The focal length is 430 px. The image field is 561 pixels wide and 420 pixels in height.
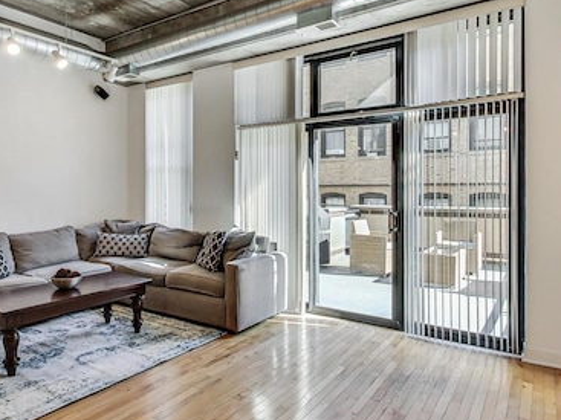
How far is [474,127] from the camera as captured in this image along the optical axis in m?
4.00

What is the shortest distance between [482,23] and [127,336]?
4233mm

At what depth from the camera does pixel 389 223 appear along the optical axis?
458cm

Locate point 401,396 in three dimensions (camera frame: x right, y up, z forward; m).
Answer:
(0.80, -1.27, 3.19)

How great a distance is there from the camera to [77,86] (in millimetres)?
5596

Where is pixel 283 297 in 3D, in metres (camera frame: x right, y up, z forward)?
(0.00, -0.98, 5.01)

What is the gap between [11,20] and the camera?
4544 mm

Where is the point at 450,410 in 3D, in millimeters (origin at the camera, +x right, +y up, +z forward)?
(1058, -1282, 3040)

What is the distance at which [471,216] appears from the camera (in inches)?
160

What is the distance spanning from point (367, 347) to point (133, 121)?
466 cm

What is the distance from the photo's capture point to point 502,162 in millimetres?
3933

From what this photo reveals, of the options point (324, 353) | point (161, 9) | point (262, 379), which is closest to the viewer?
point (262, 379)

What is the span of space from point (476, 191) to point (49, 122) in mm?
4938

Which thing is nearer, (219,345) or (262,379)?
(262,379)

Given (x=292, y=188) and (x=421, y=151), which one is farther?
(x=292, y=188)

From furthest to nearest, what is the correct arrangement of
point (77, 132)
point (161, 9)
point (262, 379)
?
point (77, 132), point (161, 9), point (262, 379)

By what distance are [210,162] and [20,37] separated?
2624mm

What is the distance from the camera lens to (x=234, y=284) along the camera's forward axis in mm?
4198

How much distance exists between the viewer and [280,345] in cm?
403

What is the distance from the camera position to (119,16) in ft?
15.9

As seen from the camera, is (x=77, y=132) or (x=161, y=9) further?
(x=77, y=132)

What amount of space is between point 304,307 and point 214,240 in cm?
131

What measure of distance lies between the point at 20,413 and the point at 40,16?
4.44 m
